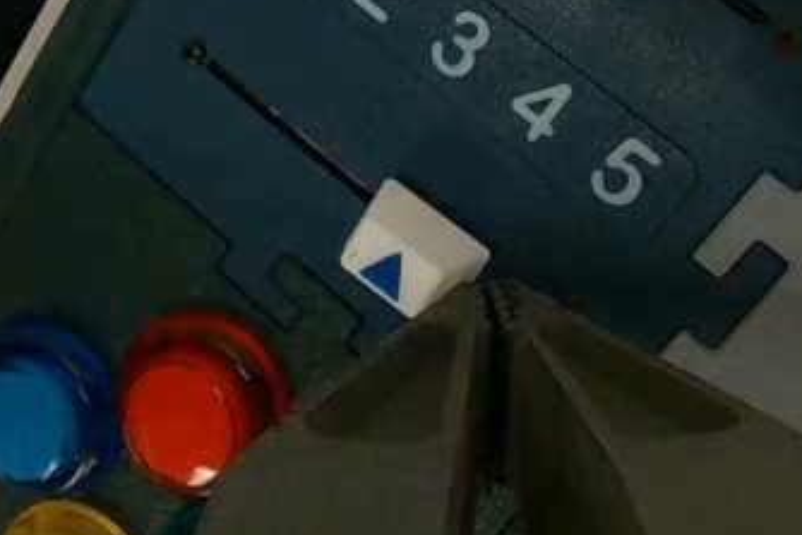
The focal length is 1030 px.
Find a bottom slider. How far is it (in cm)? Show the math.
Position in the image: (409, 250)
Edge pixels: (381, 295), (441, 215)
Size in pixels = sqrt((441 - 381)^2 + (295 - 215)^2) = 100 px
Physical size ≈ 1.5 cm
Distance = focal length * physical size / size in pixels = 1030 * 1.5 / 100 = 15.4 cm
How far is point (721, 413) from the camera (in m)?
0.092
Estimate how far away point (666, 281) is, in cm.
14.6
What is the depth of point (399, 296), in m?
0.144
